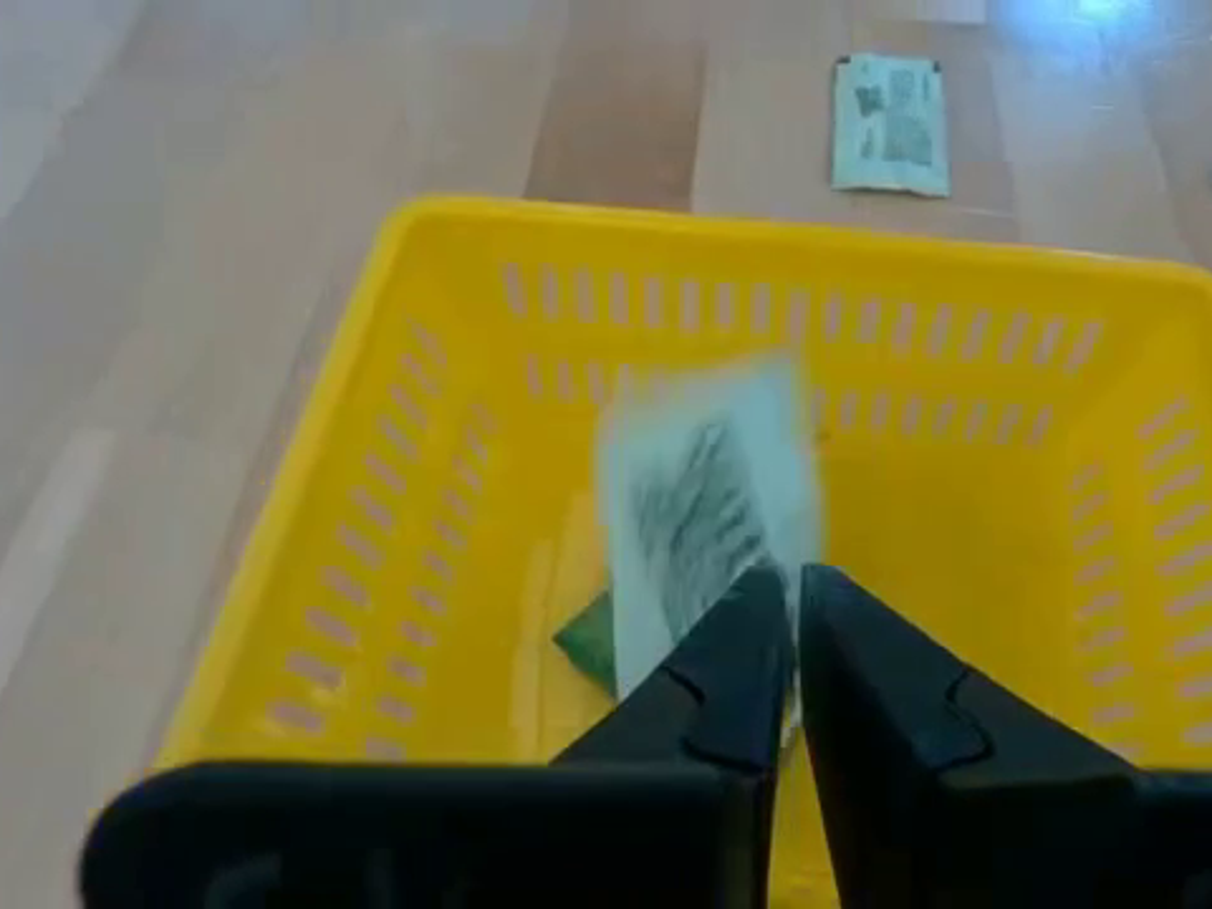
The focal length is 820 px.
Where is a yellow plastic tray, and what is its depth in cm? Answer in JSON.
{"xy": [1059, 513], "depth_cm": 17.6}
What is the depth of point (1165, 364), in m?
0.149
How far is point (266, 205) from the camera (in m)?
0.235
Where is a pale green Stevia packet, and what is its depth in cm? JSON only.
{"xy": [887, 87], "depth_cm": 25.8}
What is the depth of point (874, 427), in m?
0.182
